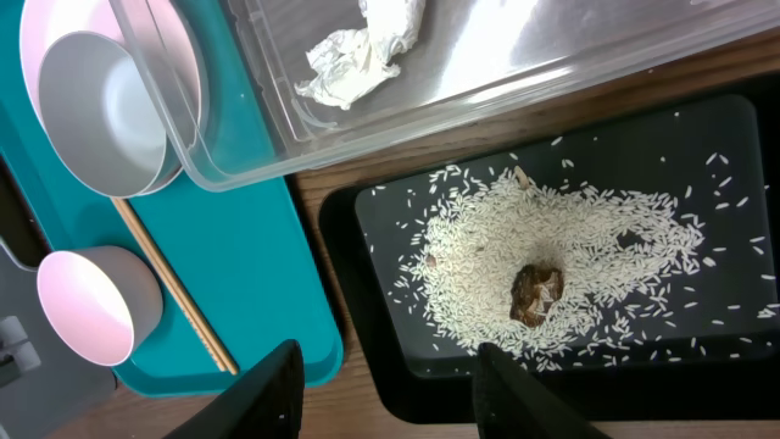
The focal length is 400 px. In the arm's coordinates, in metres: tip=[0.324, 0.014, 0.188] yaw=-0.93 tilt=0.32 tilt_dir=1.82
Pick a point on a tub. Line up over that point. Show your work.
Tub: pixel (488, 85)
Going straight down, the gripper lands at: (470, 187)
Error right in the image ~ 0.007 m
Error up in the image ~ 0.066 m
Image right, in the arm's axes = (cos(yaw), sin(yaw)) = (cos(-0.93), sin(-0.93)) = (0.598, -0.802)
Image up, in the arm's axes = (-sin(yaw), cos(yaw)) = (0.802, 0.598)
Move = error right * image right + error up * image up = 0.007 * (0.598, -0.802) + 0.066 * (0.802, 0.598) = (0.057, 0.034) m
Target = tip + move = (0.324, 0.014) + (0.057, 0.034) = (0.381, 0.048) m
Distance to move = sqrt(0.057**2 + 0.034**2) = 0.066 m
Lined up to begin with (within 0.02 m)? 0.066 >= 0.02, so no
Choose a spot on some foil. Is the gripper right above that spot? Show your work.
Foil: pixel (354, 54)
Going straight down, the gripper lands at: (470, 187)
Error right in the image ~ -0.072 m
Error up in the image ~ 0.084 m
Image right, in the arm's axes = (cos(yaw), sin(yaw)) = (cos(-0.93), sin(-0.93)) = (0.598, -0.802)
Image up, in the arm's axes = (-sin(yaw), cos(yaw)) = (0.802, 0.598)
Move = error right * image right + error up * image up = -0.072 * (0.598, -0.802) + 0.084 * (0.802, 0.598) = (0.024, 0.108) m
Target = tip + move = (0.324, 0.014) + (0.024, 0.108) = (0.348, 0.122) m
Distance to move = sqrt(0.024**2 + 0.108**2) = 0.111 m
Lined up (within 0.02 m)? 0.111 >= 0.02, so no
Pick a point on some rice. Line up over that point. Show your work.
Rice: pixel (609, 244)
Going straight down, the gripper lands at: (470, 187)
Error right in the image ~ 0.091 m
Error up in the image ~ -0.030 m
Image right, in the arm's axes = (cos(yaw), sin(yaw)) = (cos(-0.93), sin(-0.93)) = (0.598, -0.802)
Image up, in the arm's axes = (-sin(yaw), cos(yaw)) = (0.802, 0.598)
Move = error right * image right + error up * image up = 0.091 * (0.598, -0.802) + (-0.030) * (0.802, 0.598) = (0.030, -0.091) m
Target = tip + move = (0.324, 0.014) + (0.030, -0.091) = (0.354, -0.077) m
Distance to move = sqrt(0.030**2 + (-0.091)**2) = 0.096 m
Lined up to begin with (within 0.02 m)? 0.096 >= 0.02, so no
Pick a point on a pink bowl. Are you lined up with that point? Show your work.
Pink bowl: pixel (92, 306)
Going straight down, the gripper lands at: (470, 187)
Error right in the image ~ -0.365 m
Error up in the image ~ -0.145 m
Image right, in the arm's axes = (cos(yaw), sin(yaw)) = (cos(-0.93), sin(-0.93)) = (0.598, -0.802)
Image up, in the arm's axes = (-sin(yaw), cos(yaw)) = (0.802, 0.598)
Move = error right * image right + error up * image up = -0.365 * (0.598, -0.802) + (-0.145) * (0.802, 0.598) = (-0.335, 0.206) m
Target = tip + move = (0.324, 0.014) + (-0.335, 0.206) = (-0.011, 0.220) m
Distance to move = sqrt((-0.335)**2 + 0.206**2) = 0.393 m
Lined up (within 0.02 m)? 0.393 >= 0.02, so no
